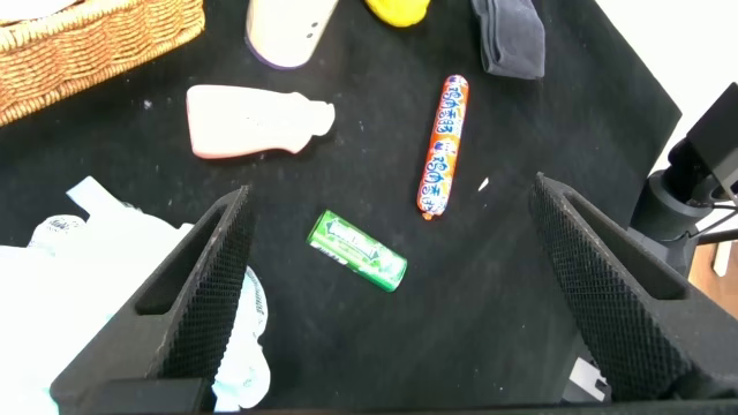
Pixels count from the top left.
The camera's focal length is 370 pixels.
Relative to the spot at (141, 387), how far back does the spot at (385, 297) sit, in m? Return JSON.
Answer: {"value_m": 0.249}
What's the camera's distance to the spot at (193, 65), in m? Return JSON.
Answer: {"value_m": 0.299}
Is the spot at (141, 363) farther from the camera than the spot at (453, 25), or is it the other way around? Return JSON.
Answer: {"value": "spot at (453, 25)"}
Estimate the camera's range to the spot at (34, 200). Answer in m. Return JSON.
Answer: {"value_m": 0.229}
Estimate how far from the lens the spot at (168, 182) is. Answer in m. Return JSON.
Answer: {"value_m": 0.265}
